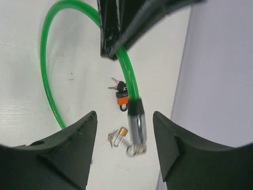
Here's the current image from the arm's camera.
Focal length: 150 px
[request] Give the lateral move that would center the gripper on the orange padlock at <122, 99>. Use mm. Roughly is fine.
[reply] left 15 mm
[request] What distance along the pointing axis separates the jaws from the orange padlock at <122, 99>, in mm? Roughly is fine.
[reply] 234 mm
